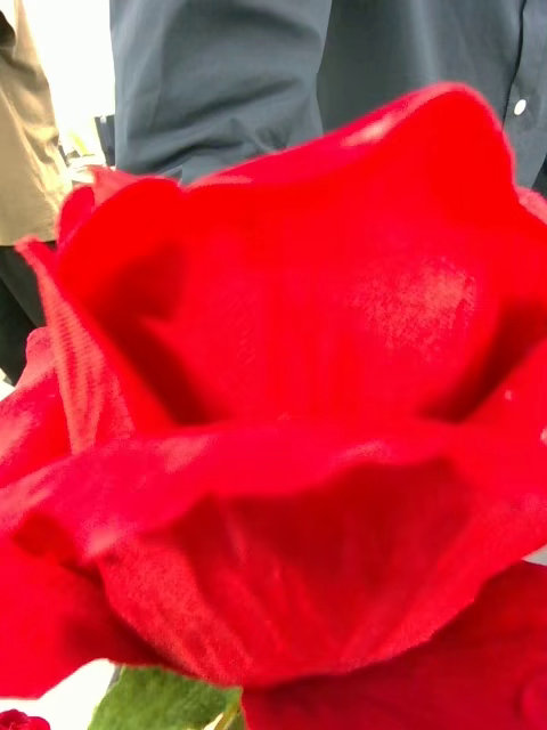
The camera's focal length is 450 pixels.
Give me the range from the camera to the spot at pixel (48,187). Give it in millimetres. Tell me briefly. It's about 1053 mm away.
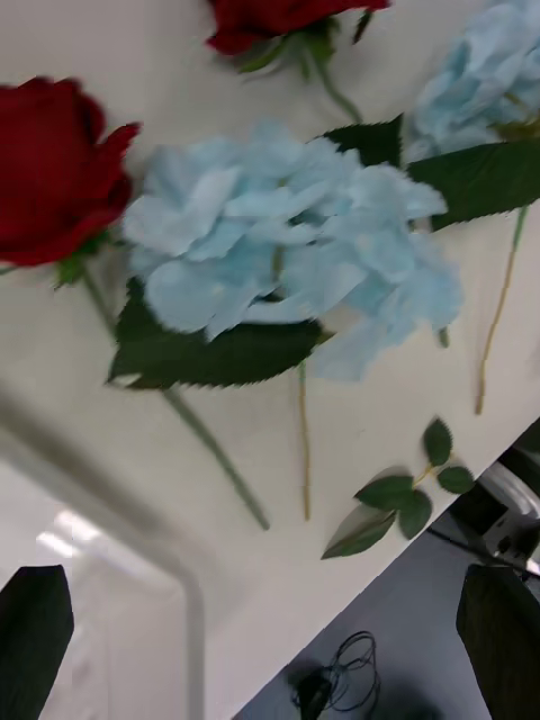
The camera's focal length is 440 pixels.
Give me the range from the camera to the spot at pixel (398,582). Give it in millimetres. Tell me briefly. It's about 1779 mm away.
